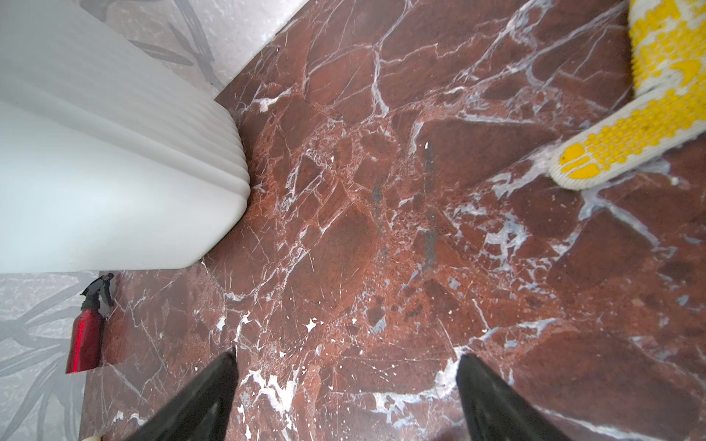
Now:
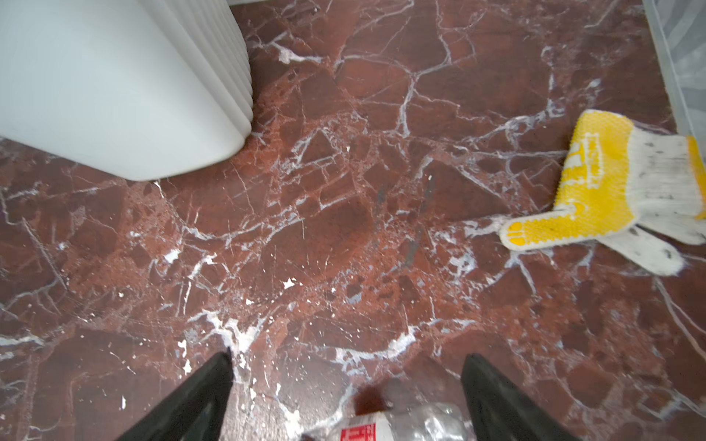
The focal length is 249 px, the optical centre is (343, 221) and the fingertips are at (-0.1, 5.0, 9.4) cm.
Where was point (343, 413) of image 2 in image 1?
out of view
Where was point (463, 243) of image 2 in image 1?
[497, 209]
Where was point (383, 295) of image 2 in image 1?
[411, 312]
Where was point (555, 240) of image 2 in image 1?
[662, 141]
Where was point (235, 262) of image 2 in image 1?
[264, 315]
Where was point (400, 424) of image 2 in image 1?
out of view
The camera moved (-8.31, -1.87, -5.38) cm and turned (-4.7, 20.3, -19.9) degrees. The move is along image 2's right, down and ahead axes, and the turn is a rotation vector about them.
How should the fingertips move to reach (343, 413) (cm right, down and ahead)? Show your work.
Match in image 1: out of view, so can't triangulate
Depth by eye: about 24.3 cm
Right of the camera: about 0.0 cm
Down from the camera: about 17.5 cm
Offset = (right, down, depth) - fingertips = (0.0, 17.5, 24.3) - (-0.1, 5.0, 9.4) = (0.1, 12.5, 14.9) cm
Between the fingers? no
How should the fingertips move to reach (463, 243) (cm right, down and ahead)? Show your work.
Match in image 1: (497, 209)
Lens distortion: small
Without the rotation = (497, 209) rotated by (4.7, -20.3, 19.9) degrees = (394, 224)
Shift in x = 394 - 463 = -69 px
Pixels from centre = 394 - 343 = 51 px
Depth = (focal length * move right - pixels from centre * move ahead) / shift = (249 * (-8.31) - 51 * (-5.38)) / (-69) = (-2069.19 - (-274.38)) / (-69) = -1794.81 / (-69) = 26.0 cm
Right of the camera: about 12.6 cm
Down from the camera: about 2.1 cm
Offset = (right, down, depth) - fingertips = (12.6, 2.1, 26.0) - (-0.1, 5.0, 9.4) = (12.7, -2.9, 16.6) cm
Between the fingers? no
